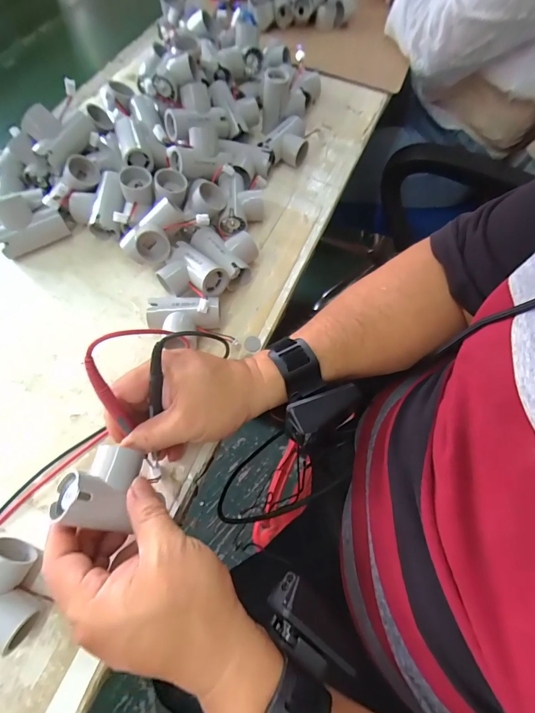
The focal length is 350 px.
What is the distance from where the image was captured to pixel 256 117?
51.2 centimetres

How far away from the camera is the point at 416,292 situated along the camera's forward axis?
30.2 centimetres

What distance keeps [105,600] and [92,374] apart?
0.450 ft

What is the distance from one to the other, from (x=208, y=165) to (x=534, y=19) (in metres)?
0.533

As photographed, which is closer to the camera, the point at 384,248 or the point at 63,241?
the point at 63,241

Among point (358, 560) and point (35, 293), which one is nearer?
point (358, 560)

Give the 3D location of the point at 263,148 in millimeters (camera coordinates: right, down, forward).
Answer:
(-6, -274, 458)

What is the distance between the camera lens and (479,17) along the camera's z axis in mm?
506

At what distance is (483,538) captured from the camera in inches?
7.94

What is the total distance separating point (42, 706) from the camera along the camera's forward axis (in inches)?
9.95

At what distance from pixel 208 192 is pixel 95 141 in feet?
0.522

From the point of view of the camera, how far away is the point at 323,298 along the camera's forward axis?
116.4 centimetres

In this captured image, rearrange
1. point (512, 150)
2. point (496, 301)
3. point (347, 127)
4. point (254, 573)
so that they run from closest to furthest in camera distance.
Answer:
1. point (496, 301)
2. point (254, 573)
3. point (347, 127)
4. point (512, 150)

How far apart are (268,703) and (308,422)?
6.58 inches

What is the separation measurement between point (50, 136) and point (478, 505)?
1.807 ft

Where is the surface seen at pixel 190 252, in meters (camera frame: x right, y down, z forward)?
(-0.084, -0.113, 0.376)

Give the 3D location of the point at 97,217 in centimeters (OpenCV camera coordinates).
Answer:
(-19.4, -15.9, 39.9)

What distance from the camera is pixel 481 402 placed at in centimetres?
22.9

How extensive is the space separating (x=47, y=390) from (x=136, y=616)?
23.7 centimetres

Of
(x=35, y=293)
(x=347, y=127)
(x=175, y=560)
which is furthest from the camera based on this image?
(x=347, y=127)

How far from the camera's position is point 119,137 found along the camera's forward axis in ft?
1.432

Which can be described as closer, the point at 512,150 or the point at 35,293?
the point at 35,293

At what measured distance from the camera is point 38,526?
0.294 m
